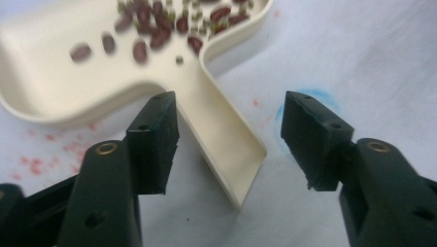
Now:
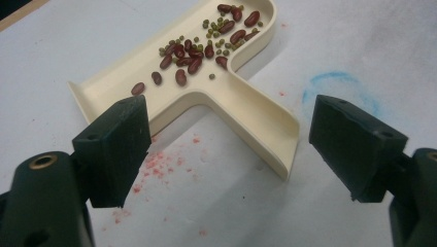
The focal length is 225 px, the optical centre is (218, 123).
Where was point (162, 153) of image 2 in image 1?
hidden
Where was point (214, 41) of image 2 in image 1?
[191, 11]
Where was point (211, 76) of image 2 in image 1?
[179, 60]
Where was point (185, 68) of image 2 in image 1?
[147, 38]
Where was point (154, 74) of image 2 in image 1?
[105, 36]
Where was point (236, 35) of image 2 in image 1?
[219, 12]
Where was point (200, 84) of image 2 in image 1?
[163, 68]
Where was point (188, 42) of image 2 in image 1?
[157, 4]
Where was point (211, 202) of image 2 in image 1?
[151, 219]
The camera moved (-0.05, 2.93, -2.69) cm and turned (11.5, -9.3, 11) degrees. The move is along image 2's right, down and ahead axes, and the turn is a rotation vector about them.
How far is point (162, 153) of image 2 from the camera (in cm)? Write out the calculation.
In image 1: hidden, so can't triangulate
Depth by eye ≈ 15.6 cm
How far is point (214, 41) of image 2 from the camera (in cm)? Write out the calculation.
In image 1: (191, 11)
Lens distortion: small
With the camera's turn undone = (191, 11) rotated by (-11.5, 9.3, -11) degrees = (213, 67)
Parallax in y = 67 - 41 = 26 px
Pixels from centre = 67 - 123 = -56 px
Depth = (focal length * move down - pixels from centre * move ahead) / parallax = (225 * 2.93 - (-56) * (-2.69)) / 26 = (659.25 - 150.64) / 26 = 508.61 / 26 = 19.6 cm
